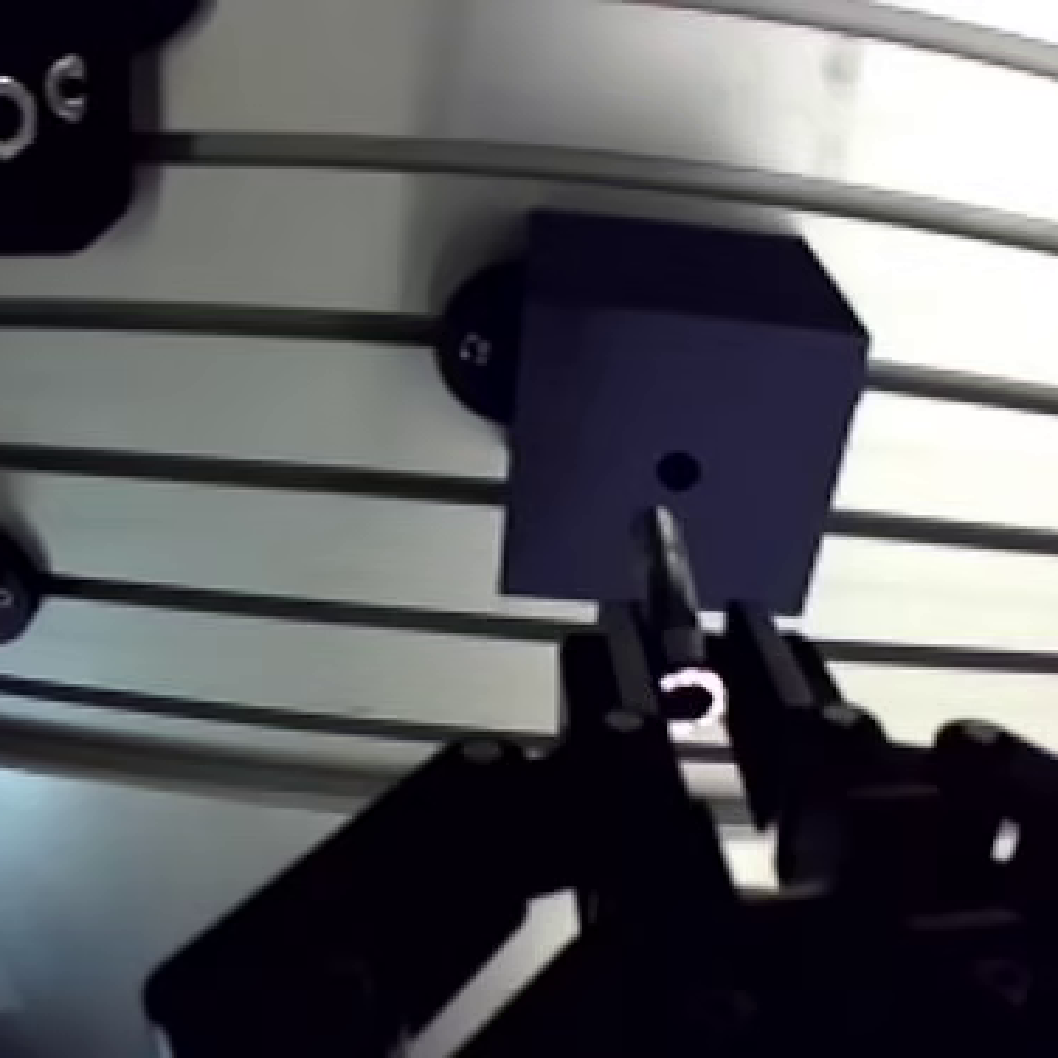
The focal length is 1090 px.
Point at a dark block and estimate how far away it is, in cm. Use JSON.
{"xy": [693, 339], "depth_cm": 21.9}
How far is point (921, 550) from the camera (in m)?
0.33
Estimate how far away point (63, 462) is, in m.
0.33
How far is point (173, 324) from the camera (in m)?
0.30
